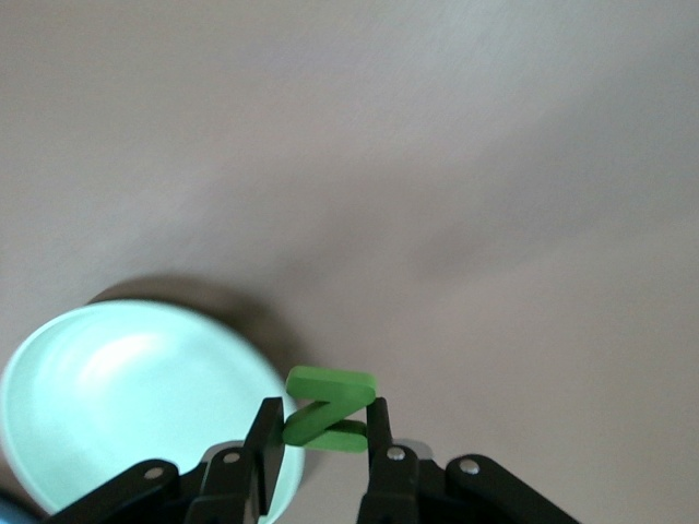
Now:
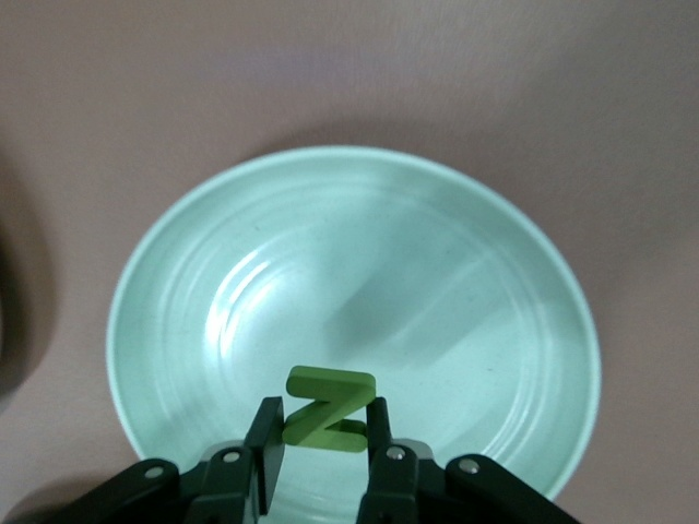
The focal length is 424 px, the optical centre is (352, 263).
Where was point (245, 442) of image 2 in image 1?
on the gripper
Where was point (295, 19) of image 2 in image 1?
[278, 106]
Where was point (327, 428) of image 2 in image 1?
moved
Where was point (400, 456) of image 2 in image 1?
on the gripper
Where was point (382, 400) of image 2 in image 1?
on the gripper
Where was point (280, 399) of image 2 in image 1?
on the gripper
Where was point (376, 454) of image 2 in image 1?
on the gripper
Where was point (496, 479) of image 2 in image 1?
on the gripper
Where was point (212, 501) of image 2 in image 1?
on the gripper
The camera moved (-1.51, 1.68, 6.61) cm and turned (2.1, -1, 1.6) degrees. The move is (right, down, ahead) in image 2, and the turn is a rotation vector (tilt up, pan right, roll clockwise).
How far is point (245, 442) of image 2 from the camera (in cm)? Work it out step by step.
In image 1: it moves with the camera, so can't triangulate
Estimated depth: about 12.6 cm
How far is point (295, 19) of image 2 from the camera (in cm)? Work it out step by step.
In image 1: (278, 106)
Lens distortion: small
Without the rotation = (278, 106) rotated by (-2.1, 1, -1.6) degrees = (282, 126)
Shift in y = 126 - 19 = 107 px
Pixels from centre = 126 - 263 = -137 px
Depth = (focal length * move down - pixels from centre * move ahead) / shift = (424 * 1.68 - (-137) * 6.61) / 107 = (712.32 - (-905.57)) / 107 = 1617.89 / 107 = 15.1 cm
